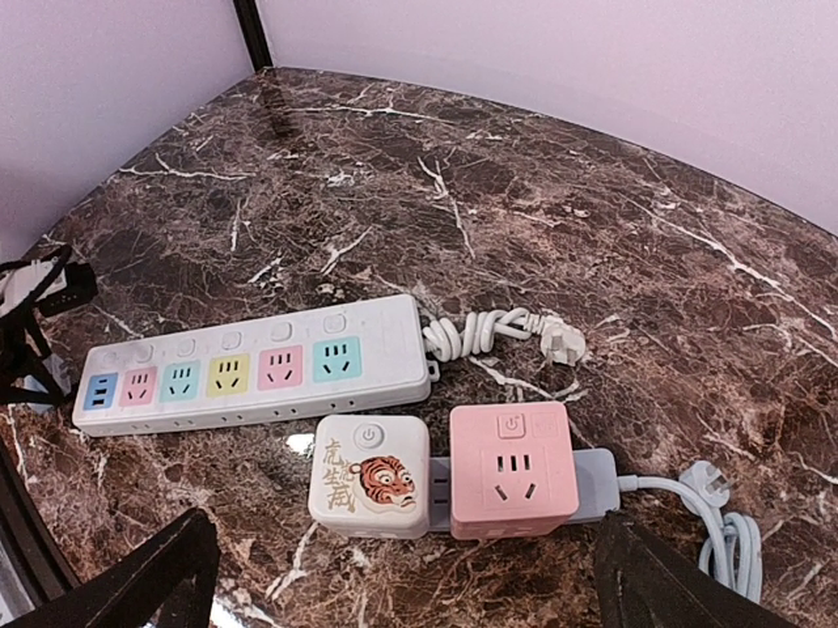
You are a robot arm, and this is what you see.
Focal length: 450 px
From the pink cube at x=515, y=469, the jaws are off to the left as seen in the photo.
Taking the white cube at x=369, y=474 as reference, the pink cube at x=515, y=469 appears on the right side in the photo.
